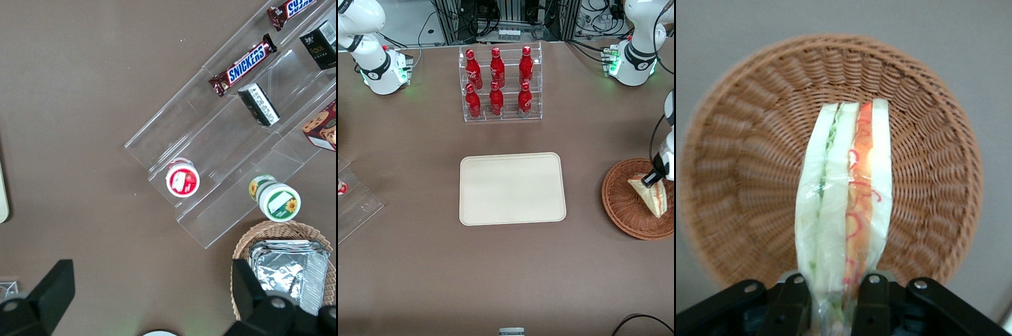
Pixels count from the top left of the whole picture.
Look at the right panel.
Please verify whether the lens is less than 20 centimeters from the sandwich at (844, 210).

yes

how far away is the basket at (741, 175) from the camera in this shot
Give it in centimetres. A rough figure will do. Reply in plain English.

Estimated at 31 centimeters.

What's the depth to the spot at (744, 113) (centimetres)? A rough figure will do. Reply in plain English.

Close to 28 centimeters.

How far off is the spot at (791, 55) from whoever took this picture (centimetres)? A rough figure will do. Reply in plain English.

Maybe 26 centimeters.

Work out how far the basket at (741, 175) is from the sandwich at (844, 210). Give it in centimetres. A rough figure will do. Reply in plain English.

Estimated: 21 centimeters.

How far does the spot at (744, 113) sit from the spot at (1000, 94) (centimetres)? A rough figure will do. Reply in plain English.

approx 29 centimeters

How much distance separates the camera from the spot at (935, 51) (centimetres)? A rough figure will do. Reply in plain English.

Somewhere near 30 centimeters.

